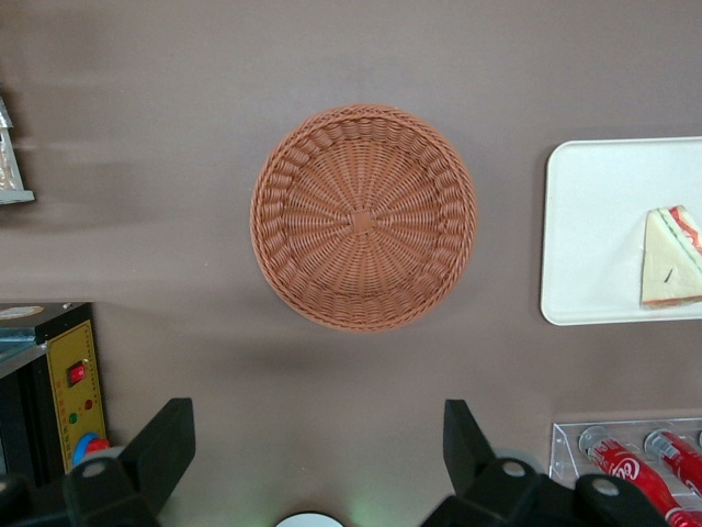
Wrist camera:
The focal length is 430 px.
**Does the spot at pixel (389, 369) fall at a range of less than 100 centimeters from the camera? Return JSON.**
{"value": true}

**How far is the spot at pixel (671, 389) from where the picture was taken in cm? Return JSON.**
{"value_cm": 66.8}

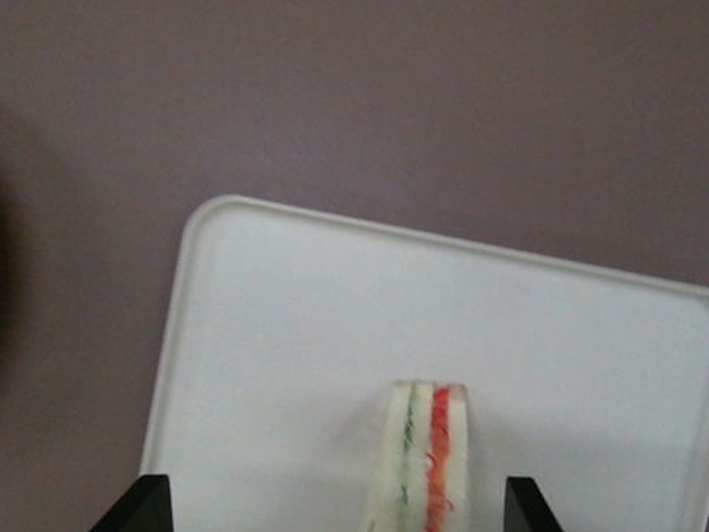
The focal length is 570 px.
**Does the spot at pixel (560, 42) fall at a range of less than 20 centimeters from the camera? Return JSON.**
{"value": false}

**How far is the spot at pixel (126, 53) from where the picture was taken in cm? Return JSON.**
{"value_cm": 40.7}

